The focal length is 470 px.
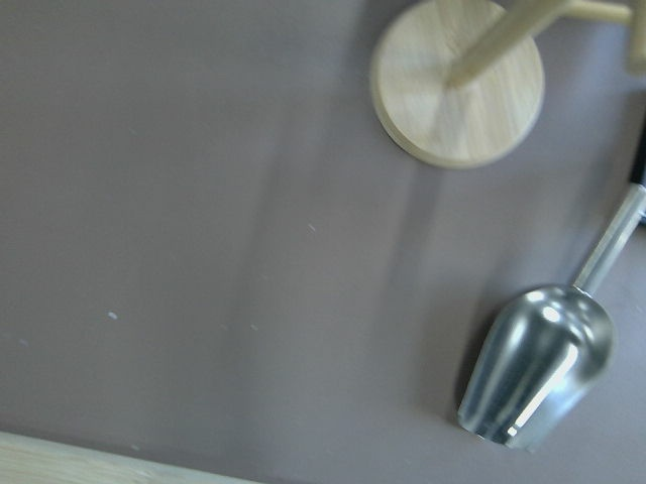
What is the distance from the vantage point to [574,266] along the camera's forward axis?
40.4 cm

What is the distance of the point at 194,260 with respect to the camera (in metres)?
0.381

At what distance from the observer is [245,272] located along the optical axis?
15.10 inches

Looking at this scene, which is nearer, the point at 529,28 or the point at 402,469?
the point at 529,28

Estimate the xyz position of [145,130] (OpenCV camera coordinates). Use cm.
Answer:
(-14.5, -9.0, 38.0)

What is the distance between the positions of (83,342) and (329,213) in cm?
22.4

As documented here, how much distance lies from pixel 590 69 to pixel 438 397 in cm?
31.6

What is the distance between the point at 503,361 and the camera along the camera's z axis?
369 mm

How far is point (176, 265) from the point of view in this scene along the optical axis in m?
0.379

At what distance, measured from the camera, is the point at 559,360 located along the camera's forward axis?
373 millimetres

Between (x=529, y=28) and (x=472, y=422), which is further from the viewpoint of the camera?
(x=472, y=422)

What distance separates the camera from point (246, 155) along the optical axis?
0.385 m

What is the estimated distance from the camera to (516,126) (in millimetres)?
394

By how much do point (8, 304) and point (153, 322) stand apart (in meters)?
0.114

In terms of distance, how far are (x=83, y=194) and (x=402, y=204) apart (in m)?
0.260

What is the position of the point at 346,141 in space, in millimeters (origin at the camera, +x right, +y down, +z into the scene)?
(19, -83, 392)

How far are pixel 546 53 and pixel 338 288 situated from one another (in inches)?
10.77

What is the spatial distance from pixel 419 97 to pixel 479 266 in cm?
15.1

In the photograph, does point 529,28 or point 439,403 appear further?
point 439,403

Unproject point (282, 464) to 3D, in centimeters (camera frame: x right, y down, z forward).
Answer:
(-3.5, 18.4, 38.2)

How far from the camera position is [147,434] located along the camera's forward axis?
0.375 meters
